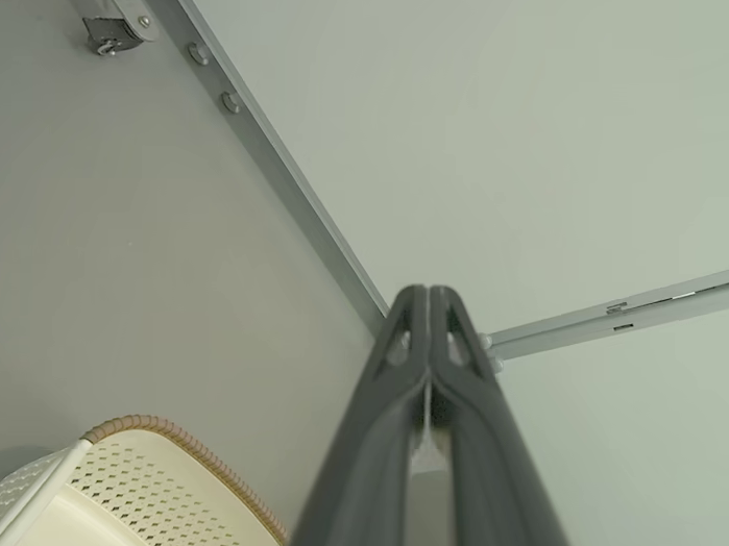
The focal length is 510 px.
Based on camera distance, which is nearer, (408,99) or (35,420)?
(35,420)

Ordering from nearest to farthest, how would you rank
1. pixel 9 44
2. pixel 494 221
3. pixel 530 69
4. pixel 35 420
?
pixel 35 420 → pixel 9 44 → pixel 530 69 → pixel 494 221

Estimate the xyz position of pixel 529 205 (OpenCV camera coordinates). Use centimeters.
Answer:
(27.0, -11.1, 81.0)

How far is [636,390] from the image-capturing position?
975mm

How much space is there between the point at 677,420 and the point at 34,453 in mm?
1091

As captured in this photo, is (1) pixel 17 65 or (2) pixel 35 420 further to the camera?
(1) pixel 17 65

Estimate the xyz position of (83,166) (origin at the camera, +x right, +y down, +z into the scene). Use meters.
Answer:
(-0.326, -0.125, 0.618)

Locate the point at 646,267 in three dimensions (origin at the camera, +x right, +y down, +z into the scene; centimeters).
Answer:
(48.1, -1.0, 82.4)

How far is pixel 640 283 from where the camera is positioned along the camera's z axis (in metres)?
0.845

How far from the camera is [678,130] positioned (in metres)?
0.687

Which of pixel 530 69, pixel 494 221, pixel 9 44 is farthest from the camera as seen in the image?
pixel 494 221

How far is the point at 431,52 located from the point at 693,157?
415 millimetres

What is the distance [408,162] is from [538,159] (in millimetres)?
204

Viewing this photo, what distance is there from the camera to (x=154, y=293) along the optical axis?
65.1 centimetres

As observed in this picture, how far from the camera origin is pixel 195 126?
800 millimetres

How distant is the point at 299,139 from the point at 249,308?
0.285m

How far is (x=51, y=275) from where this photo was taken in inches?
21.70

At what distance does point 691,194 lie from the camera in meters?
0.735

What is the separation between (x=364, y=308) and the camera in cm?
102.9

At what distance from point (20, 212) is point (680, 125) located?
829 mm

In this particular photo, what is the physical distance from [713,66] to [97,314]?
825 mm

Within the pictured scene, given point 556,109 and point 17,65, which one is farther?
point 556,109

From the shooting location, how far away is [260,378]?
2.484 ft
